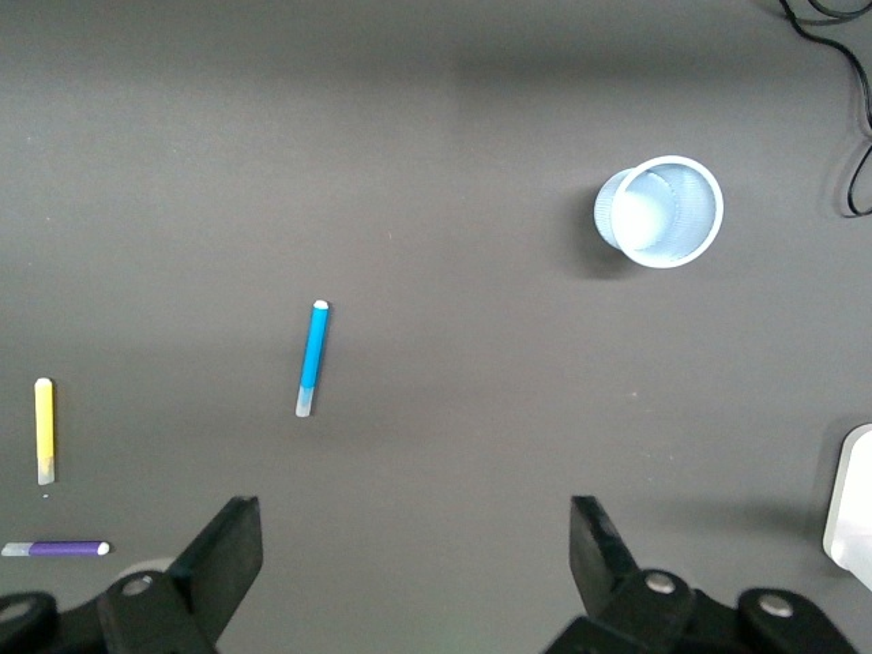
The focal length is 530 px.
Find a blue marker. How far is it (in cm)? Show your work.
Location: (319, 312)
Endpoints: (302, 415), (322, 300)
Size in the image = sqrt((322 - 302)**2 + (415 - 300)**2) = 117 px
Real size ~ 13.5 cm
Depth = focal length * real size / size in the image = 530 * 13.5 / 117 = 61.2 cm
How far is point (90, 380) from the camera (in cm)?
60.6
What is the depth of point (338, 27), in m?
0.508
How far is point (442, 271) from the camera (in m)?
0.552
